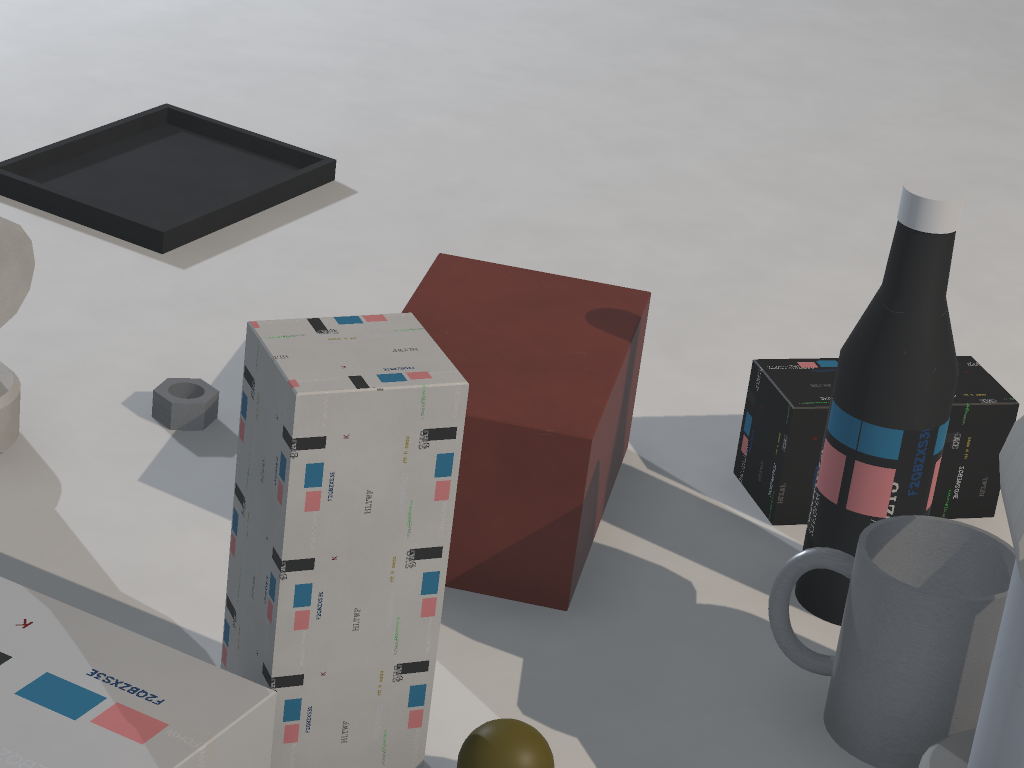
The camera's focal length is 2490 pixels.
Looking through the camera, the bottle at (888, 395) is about 1.22 metres away.
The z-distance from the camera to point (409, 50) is 2.05 metres.
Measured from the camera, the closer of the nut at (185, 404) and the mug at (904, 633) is the mug.
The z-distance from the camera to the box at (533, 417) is 1.23 metres.
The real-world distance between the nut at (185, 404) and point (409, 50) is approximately 0.74 metres.
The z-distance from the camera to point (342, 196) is 1.74 metres.
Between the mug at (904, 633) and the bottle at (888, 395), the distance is 0.14 metres.
